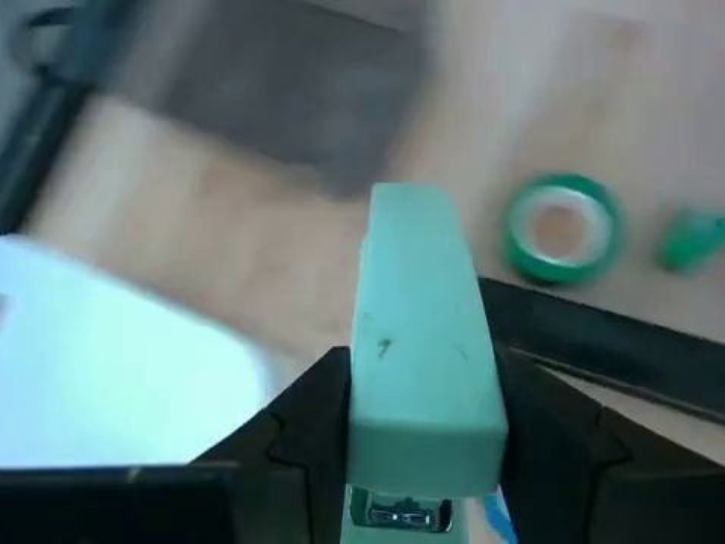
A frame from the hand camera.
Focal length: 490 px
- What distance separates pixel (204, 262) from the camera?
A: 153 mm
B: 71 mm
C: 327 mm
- C: 327 mm
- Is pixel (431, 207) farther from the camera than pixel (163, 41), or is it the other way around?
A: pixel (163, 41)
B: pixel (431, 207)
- A: pixel (163, 41)
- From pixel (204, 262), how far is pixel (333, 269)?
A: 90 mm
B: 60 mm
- A: 90 mm
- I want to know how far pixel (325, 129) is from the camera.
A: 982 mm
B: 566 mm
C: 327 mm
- C: 327 mm
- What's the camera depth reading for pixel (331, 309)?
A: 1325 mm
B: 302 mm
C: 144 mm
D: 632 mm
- B: 302 mm
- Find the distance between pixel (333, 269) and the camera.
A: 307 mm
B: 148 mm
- A: 307 mm
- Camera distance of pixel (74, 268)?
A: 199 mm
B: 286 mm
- B: 286 mm
